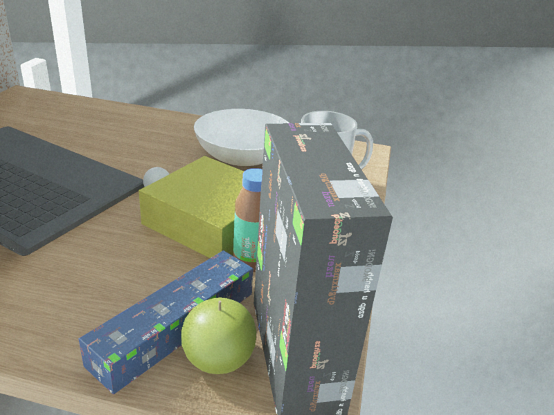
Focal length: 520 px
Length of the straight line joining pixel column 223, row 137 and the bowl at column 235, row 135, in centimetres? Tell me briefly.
Estimated: 2.4 centimetres.
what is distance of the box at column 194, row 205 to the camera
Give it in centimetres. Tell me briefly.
Close to 64.4 centimetres.
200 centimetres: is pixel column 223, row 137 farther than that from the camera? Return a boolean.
false
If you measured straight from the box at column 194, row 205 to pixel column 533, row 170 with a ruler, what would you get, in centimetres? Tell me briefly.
Close to 212.9 centimetres.
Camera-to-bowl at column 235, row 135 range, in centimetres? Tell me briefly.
The depth is 92.3 centimetres.
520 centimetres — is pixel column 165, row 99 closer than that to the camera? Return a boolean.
true
